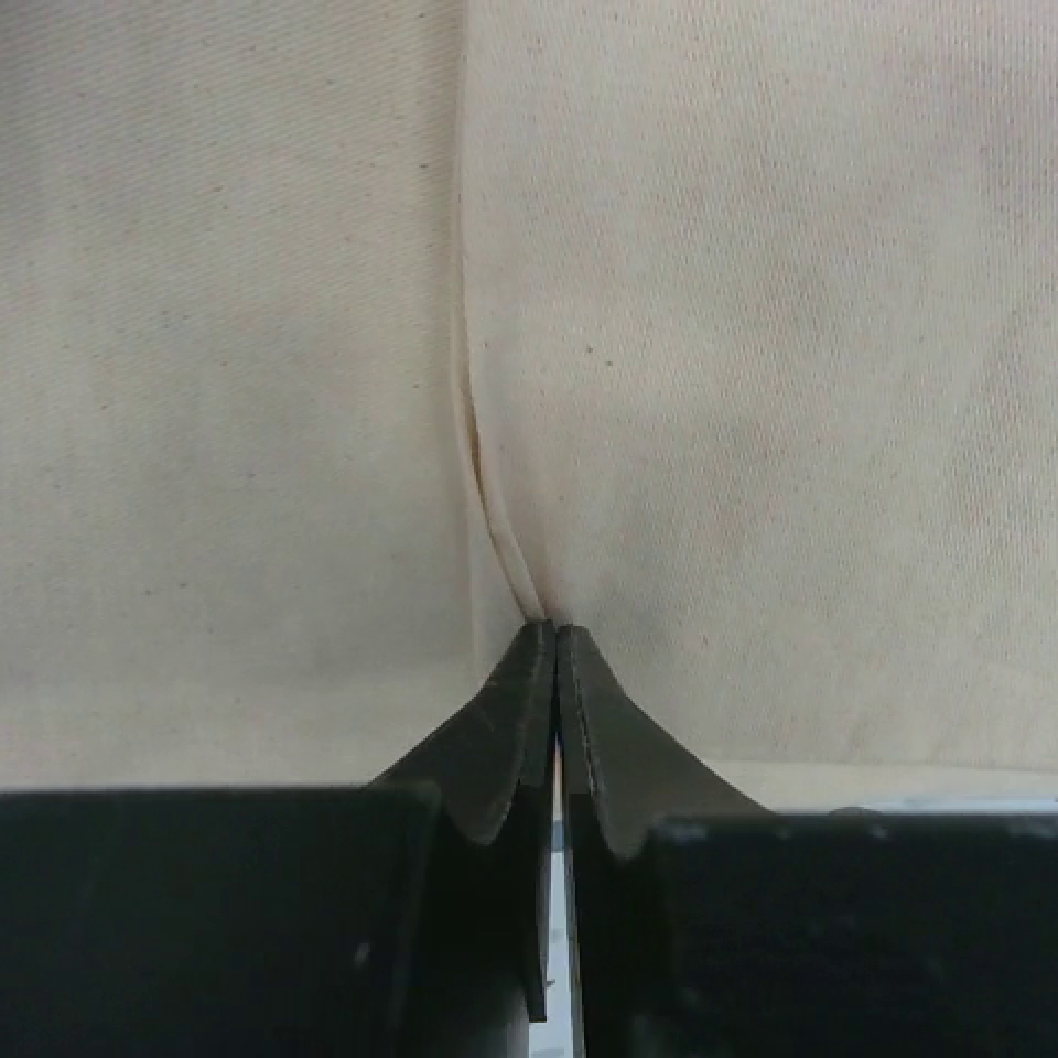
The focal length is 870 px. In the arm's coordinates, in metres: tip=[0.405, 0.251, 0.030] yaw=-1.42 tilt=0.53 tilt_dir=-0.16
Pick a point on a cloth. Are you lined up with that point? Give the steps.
Cloth: at (790, 347)
Going straight down, the gripper lands at: (556, 646)
Gap right in the picture ≈ 0.035 m
Gap up in the picture ≈ 0.051 m
Picture right, in the arm's axes = (cos(yaw), sin(yaw)) = (cos(-1.42), sin(-1.42)) = (0.150, -0.989)
Picture up, in the arm's axes = (-sin(yaw), cos(yaw)) = (0.989, 0.150)
Move = gap right * picture right + gap up * picture up = 0.035 * (0.150, -0.989) + 0.051 * (0.989, 0.150) = (0.056, -0.027) m
Target = tip + move = (0.405, 0.251) + (0.056, -0.027) = (0.461, 0.224) m
Distance to move = sqrt(0.056^2 + (-0.027)^2) = 0.062 m
Lined up (within 0.02 m)? 0.062 >= 0.02, so no
